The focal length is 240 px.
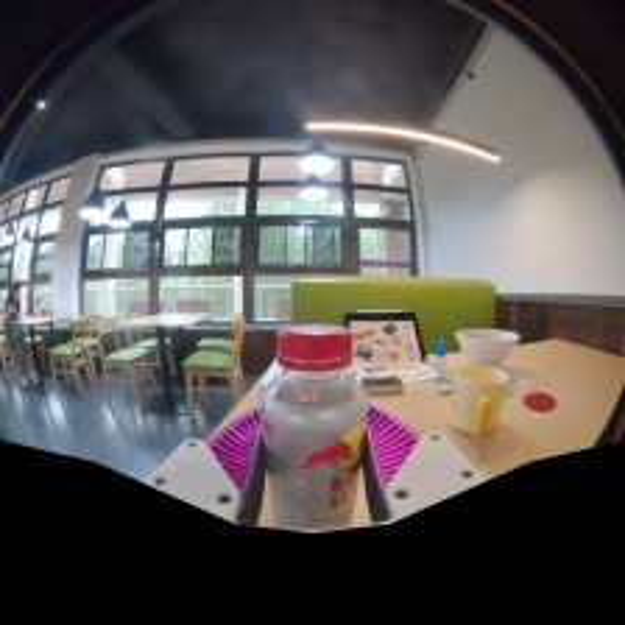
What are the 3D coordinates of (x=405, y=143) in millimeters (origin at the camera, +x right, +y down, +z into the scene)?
(1328, -2420, 2707)

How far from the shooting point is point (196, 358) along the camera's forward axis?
181.3 cm

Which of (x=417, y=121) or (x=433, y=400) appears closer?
(x=433, y=400)

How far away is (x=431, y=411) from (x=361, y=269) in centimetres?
292.4

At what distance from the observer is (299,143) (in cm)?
285.1

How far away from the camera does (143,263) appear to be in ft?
8.54

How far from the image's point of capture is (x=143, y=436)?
1.30m

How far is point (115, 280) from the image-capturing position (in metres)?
2.52

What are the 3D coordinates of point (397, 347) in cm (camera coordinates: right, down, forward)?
(25.1, 10.9, 70.0)

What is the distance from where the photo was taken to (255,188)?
2936 mm

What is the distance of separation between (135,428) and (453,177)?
3.81 m

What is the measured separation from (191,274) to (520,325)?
3.41 meters

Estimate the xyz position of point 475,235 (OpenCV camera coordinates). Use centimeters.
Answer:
(148.6, -69.3, 179.6)

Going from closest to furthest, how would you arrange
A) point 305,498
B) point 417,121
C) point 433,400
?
1. point 305,498
2. point 433,400
3. point 417,121

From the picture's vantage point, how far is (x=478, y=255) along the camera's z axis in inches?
70.84

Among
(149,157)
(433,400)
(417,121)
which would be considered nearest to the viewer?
(433,400)

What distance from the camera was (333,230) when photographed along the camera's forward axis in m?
3.12

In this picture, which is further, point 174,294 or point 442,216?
point 174,294

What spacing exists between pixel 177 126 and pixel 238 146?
38.78 inches

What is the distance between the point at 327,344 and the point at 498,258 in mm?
2086

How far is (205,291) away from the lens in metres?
2.95

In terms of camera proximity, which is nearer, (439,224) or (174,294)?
(439,224)

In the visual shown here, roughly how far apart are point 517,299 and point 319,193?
83.49 inches
